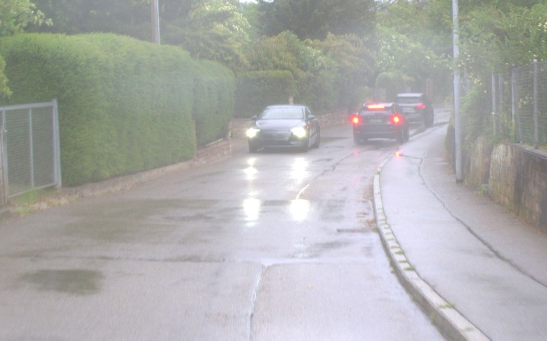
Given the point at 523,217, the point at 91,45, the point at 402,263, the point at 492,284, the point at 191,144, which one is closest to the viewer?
the point at 492,284

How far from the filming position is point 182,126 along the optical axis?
3260 cm

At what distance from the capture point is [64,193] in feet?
71.9

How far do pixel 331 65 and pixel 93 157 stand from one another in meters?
35.9

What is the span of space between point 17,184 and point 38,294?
27.5 ft

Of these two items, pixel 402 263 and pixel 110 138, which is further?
pixel 110 138

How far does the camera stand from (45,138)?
76.3ft

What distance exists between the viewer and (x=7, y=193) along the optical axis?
19.3 metres

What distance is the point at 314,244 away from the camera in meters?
15.4

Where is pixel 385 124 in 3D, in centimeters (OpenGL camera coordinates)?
(392, 161, -4915)

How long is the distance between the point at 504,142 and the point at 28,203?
7174 millimetres

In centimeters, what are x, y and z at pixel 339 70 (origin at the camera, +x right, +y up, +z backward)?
(292, 442, -6237)

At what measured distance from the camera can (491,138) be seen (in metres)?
23.9

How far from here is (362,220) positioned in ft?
59.4

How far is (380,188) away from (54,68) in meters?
5.97

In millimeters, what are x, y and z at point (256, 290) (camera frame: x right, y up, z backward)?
(-139, -1008, -11890)

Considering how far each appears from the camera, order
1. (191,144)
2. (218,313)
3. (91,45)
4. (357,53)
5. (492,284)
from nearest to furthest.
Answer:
(218,313)
(492,284)
(91,45)
(191,144)
(357,53)

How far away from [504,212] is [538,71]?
131 inches

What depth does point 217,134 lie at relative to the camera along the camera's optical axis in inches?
1537

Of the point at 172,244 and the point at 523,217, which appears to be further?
the point at 523,217

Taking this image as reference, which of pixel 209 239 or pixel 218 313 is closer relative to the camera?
pixel 218 313

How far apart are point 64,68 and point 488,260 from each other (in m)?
12.2

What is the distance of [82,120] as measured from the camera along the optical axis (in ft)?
78.5
